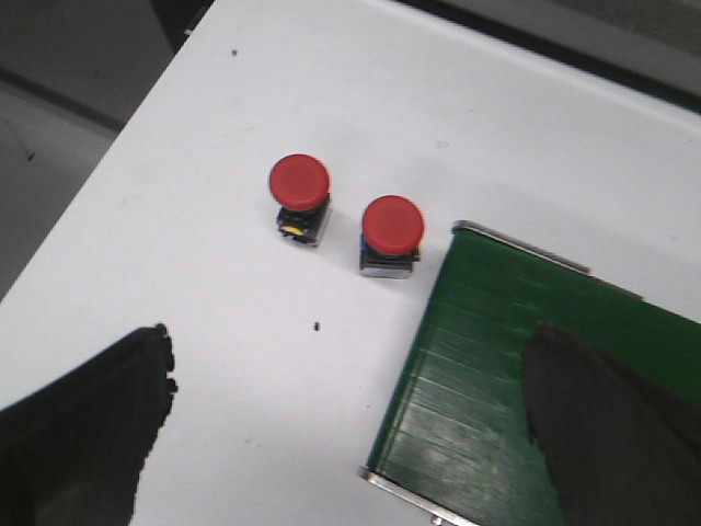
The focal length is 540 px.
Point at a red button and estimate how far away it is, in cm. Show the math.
Position in the image: (392, 221)
Opposite edges: (362, 225), (423, 225)
Size in the image = 423 − 362 = 61 px
True size ≈ 3.6 cm
Distance = focal length × true size / size in the image = 540 × 3.6 / 61 = 31.9 cm
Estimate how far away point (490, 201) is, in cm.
40.5
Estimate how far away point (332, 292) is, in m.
0.380
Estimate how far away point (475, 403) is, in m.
0.290
